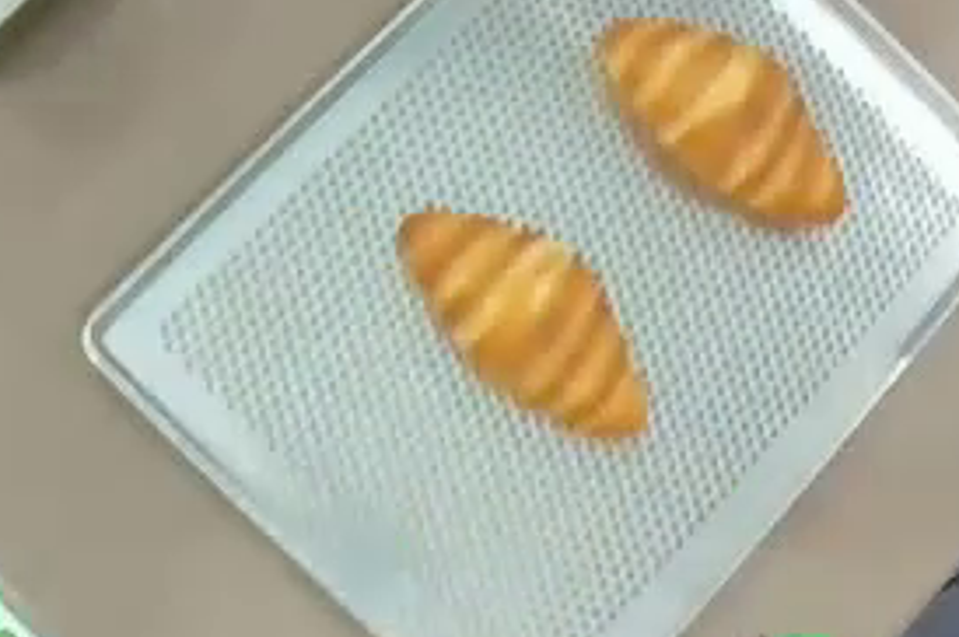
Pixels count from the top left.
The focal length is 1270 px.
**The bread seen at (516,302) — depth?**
The z-distance from the camera to the bread seen at (516,302) is 56.1 cm.

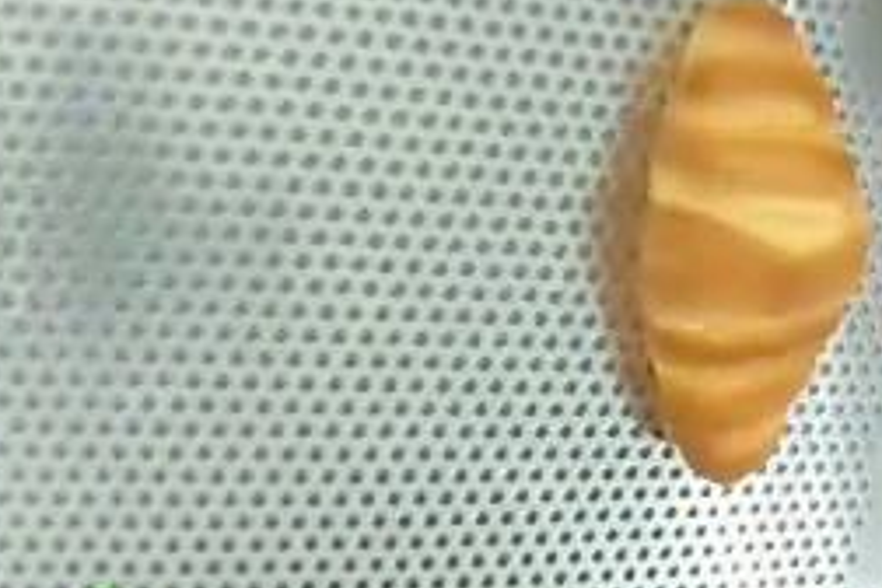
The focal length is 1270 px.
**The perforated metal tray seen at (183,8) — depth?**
The z-distance from the camera to the perforated metal tray seen at (183,8) is 32.6 cm.

